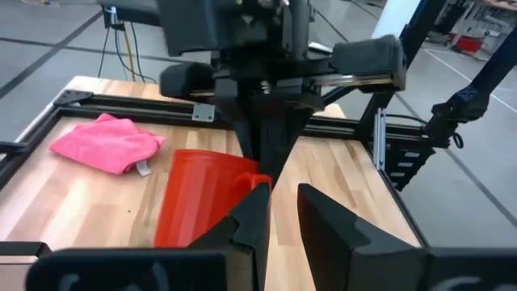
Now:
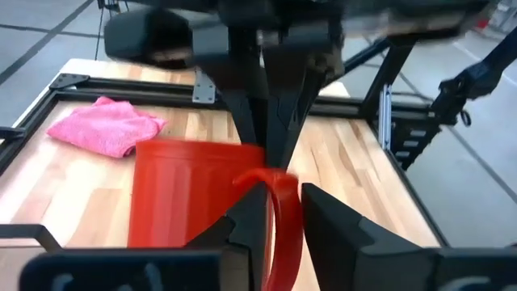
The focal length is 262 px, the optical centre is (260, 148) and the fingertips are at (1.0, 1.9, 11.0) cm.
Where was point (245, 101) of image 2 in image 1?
[246, 128]
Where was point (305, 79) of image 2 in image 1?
[287, 116]
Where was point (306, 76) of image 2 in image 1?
[287, 114]
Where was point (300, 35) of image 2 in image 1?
[283, 87]
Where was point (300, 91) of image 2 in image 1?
[284, 124]
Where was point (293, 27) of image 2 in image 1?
[280, 81]
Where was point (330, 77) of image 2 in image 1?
[311, 112]
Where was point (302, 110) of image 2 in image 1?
[290, 136]
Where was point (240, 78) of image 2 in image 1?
[243, 112]
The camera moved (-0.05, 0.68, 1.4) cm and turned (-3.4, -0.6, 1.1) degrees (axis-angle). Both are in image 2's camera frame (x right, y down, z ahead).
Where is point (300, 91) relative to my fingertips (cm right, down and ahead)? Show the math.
In image 1: (284, 124)
Lens distortion: small
With the camera's turn undone = (284, 124) rotated by (3.4, 0.6, -1.1) degrees = (286, 108)
Shift in y = 108 − 91 = 17 px
Pixels from centre = 108 − 148 = -40 px
Depth = (focal length × move down − pixels from centre × move ahead) ÷ shift = (262 × 0.68 − (-40) × 1.4) ÷ 17 = (178.16 − (-56)) ÷ 17 = 234.16 ÷ 17 = 13.8 cm
Right of the camera = (x − centre x) × depth ÷ focal length = (300 − 260) × 13.8 ÷ 262 = 2.1 cm
Down from the camera = (y − centre y) × depth ÷ focal length = (91 − 148) × 13.8 ÷ 262 = -3.0 cm
From the fingertips = (right, down, depth) − fingertips = (2.1, -3.0, 13.8) − (1.0, 1.9, 11.0) = (1.1, -4.9, 2.8) cm
Between the fingers? no
